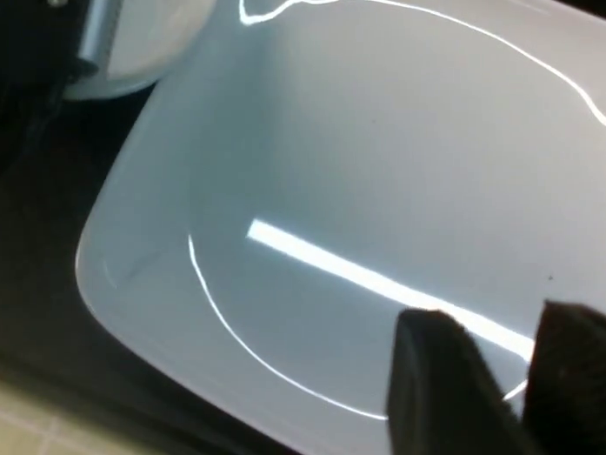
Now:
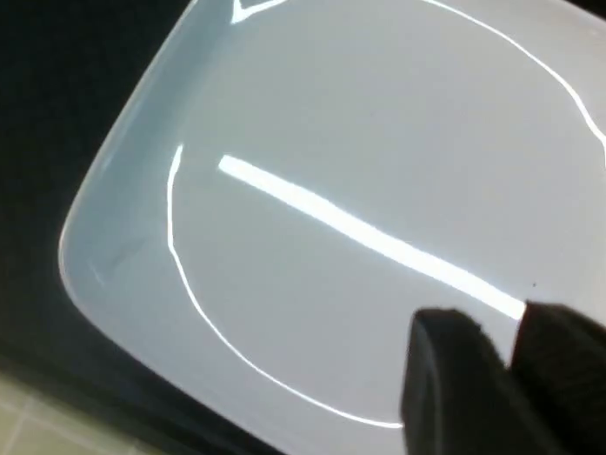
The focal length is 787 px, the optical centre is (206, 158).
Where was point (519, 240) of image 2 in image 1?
[533, 232]
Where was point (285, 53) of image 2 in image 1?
[287, 69]
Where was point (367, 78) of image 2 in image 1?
[368, 87]
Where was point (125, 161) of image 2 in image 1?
[138, 178]
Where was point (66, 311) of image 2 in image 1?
[88, 327]
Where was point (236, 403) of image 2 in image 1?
[260, 407]
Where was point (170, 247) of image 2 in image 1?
[186, 259]
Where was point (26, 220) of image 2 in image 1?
[45, 242]
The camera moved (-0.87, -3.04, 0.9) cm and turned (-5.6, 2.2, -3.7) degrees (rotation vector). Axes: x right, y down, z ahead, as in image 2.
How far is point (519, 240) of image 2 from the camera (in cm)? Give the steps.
Same point in image 1: (533, 232)
Lens distortion: small
Corrected for the turn = (533, 232) rotated by (5.6, -2.2, 3.7) degrees = (494, 174)
Disparity in y = 174 - 240 = -66 px
Pixels from centre = 174 - 158 = 16 px
Depth = (focal length * move down - pixels from centre * move ahead) / disparity = (787 * (-3.04) - 16 * 0.9) / (-66) = (-2392.48 - 14.4) / (-66) = -2406.88 / (-66) = 36.5 cm
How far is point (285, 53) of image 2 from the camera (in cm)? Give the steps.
Same point in image 1: (287, 69)
Lens distortion: small
Corrected for the turn = (287, 69) rotated by (5.6, -2.2, 3.7) degrees = (266, -5)
Disparity in y = -5 - 53 = -58 px
Pixels from centre = -5 - 158 = -163 px
Depth = (focal length * move down - pixels from centre * move ahead) / disparity = (787 * (-3.04) - (-163) * 0.9) / (-58) = (-2392.48 - (-146.7)) / (-58) = -2245.78 / (-58) = 38.7 cm
